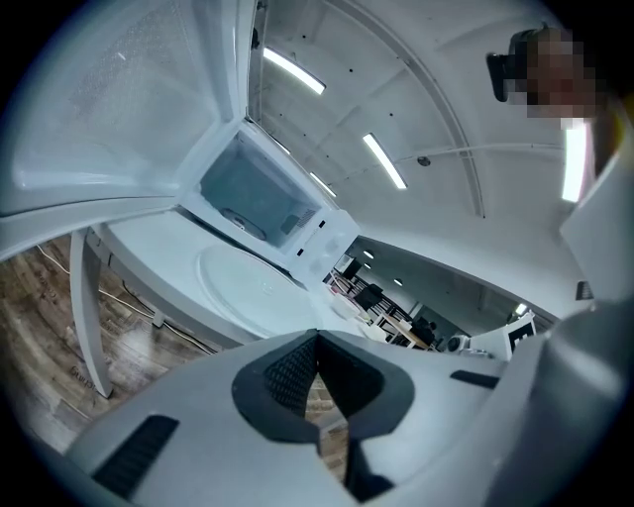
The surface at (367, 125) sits 2.46 metres from the camera.
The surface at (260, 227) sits 0.58 metres from the camera.
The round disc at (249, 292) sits 0.23 metres from the camera.
